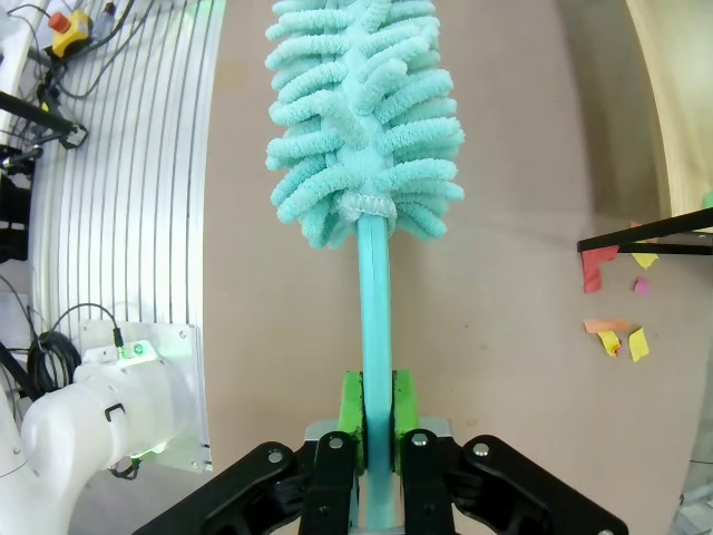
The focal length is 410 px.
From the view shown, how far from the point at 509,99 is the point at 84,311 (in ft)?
2.486

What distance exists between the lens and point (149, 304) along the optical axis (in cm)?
62.2

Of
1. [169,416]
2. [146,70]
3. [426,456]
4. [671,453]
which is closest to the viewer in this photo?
[426,456]

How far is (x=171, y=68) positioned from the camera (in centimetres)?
60.0

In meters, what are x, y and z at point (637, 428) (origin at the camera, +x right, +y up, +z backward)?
(0.296, -0.151, -0.315)

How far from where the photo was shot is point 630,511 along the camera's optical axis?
310 millimetres

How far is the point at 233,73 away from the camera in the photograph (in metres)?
0.427

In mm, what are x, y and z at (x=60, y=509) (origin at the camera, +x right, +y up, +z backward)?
(-272, -221, -273)

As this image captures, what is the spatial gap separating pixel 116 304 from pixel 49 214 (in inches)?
10.73

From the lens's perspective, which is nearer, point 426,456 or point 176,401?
point 426,456

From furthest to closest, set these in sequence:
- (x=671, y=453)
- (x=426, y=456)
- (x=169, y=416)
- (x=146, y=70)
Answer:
1. (x=146, y=70)
2. (x=169, y=416)
3. (x=671, y=453)
4. (x=426, y=456)

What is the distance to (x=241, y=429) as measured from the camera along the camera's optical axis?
43.0 cm

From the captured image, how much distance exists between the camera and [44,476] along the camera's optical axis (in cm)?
27.7

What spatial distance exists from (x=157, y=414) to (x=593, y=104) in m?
0.617

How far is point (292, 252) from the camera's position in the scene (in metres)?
0.411

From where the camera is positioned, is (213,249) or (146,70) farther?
(146,70)

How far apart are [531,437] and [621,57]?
41.1cm

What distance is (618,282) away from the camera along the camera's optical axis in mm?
326

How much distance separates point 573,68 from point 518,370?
0.311m

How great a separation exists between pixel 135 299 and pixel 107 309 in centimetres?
7.2

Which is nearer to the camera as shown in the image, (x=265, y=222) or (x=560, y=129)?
(x=560, y=129)

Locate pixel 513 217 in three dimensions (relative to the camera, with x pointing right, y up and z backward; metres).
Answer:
(0.157, 0.057, -0.355)

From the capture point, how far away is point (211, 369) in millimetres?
439
